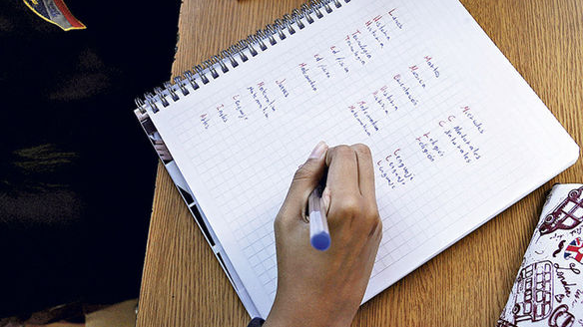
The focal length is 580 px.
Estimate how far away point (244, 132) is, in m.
0.546
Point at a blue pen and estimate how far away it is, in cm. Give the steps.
Position in the image: (318, 220)
Edges: (315, 187), (321, 250)
Size in pixels = sqrt((321 - 315)**2 + (250 - 187)**2) = 63 px
Actual size ~ 4.5 cm
Distance = focal length * actual size / size in pixels = 580 * 4.5 / 63 = 41.4 cm
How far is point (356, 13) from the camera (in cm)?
58.5
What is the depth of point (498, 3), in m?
0.603
